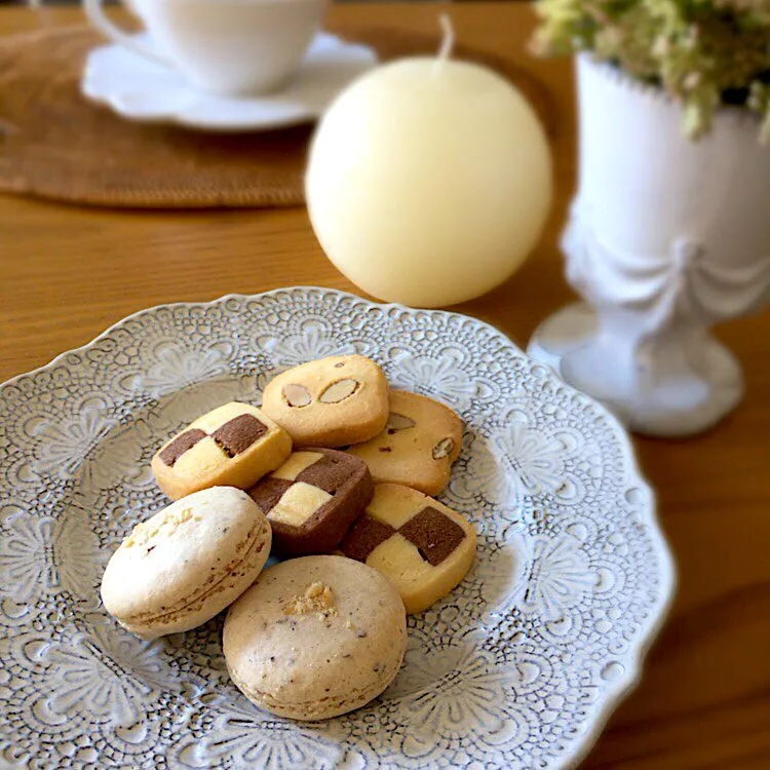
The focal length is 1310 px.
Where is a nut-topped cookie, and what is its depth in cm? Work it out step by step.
Location: (314, 638)
Edges: (226, 662), (405, 613)
Apparent size = √((405 - 226)² + (662 - 613)²) = 186 px
Physical size ≈ 4.8 cm
Distance = focal length × physical size / apparent size = 1310 × 4.8 / 186 = 33.8 cm
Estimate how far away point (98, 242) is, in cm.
51.2
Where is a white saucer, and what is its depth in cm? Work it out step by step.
Location: (214, 111)
Edges: (82, 92), (376, 62)
Apparent size = √((376 - 82)² + (92 - 62)²) = 296 px
Physical size ≈ 13.2 cm
Distance = focal length × physical size / apparent size = 1310 × 13.2 / 296 = 58.4 cm
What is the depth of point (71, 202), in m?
0.537
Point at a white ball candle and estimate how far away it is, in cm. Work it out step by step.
Location: (428, 180)
Edges: (383, 299), (473, 65)
Apparent size = √((473 - 383)² + (299 - 65)²) = 251 px
Physical size ≈ 8.2 cm
Distance = focal length × physical size / apparent size = 1310 × 8.2 / 251 = 42.8 cm
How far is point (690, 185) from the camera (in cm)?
37.0
